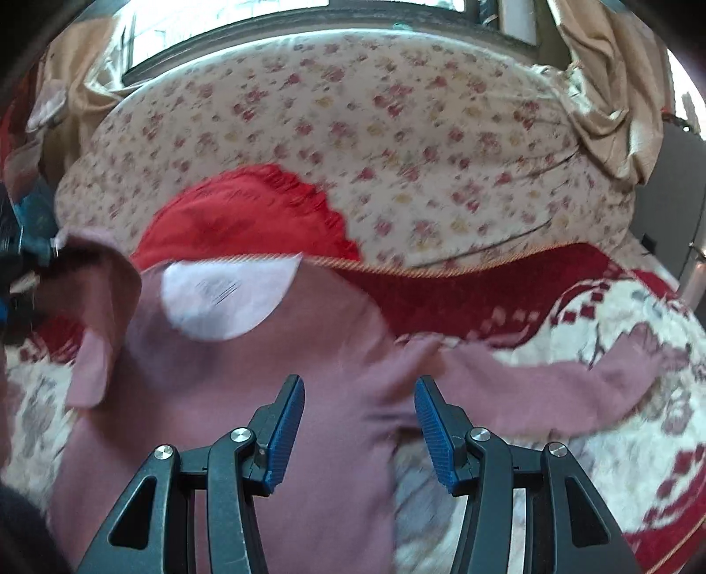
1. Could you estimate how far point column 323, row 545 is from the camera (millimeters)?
~147 millimeters
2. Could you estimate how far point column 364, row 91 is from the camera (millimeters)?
~351 millimeters
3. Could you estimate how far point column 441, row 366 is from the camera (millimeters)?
~297 millimeters
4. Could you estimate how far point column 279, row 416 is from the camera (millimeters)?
~87 millimeters
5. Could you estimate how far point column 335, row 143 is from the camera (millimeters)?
~395 millimeters
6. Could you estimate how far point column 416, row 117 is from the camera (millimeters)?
~368 millimeters
